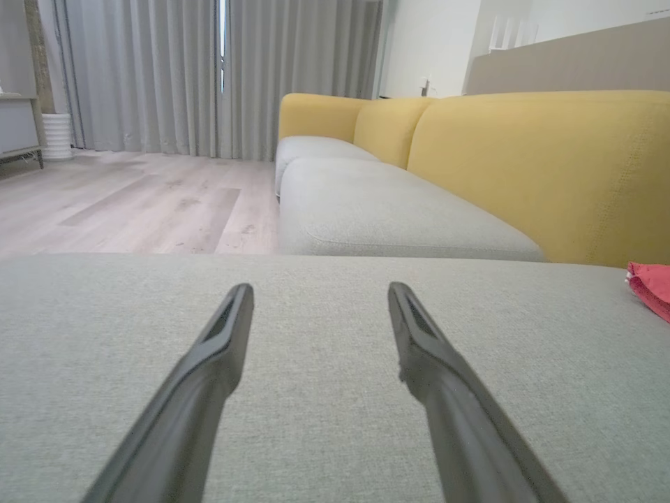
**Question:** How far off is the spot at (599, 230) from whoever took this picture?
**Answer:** 0.70 metres

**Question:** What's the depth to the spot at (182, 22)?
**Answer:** 3.07 metres

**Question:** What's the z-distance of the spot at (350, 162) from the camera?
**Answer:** 1.42 metres

